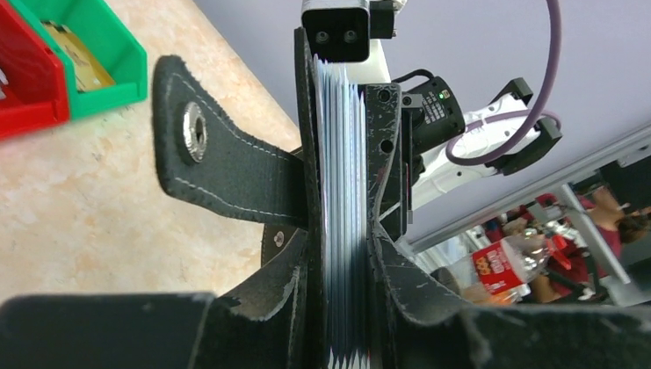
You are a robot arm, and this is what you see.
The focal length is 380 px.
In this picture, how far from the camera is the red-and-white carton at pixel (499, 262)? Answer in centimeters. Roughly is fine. 81 cm.
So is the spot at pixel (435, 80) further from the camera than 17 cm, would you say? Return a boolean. True
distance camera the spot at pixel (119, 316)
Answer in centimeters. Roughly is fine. 3 cm.
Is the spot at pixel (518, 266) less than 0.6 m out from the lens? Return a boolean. False
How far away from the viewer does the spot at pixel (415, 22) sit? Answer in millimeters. 777 mm.
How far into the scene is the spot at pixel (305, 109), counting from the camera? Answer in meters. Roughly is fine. 0.11 m.
